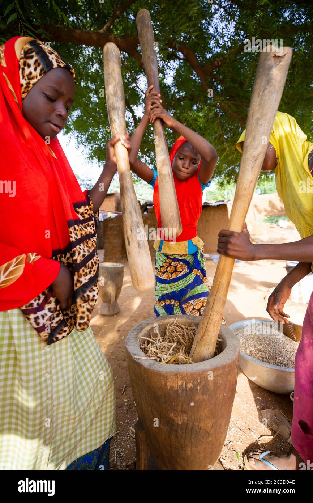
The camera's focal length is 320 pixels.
the bundle of dry stalks max extent	0.29 m
further back: the bundle of dry stalks or the red hijab at (183,198)	The red hijab
the girl in red shirt at (190,188) distance from lens	1.56 m
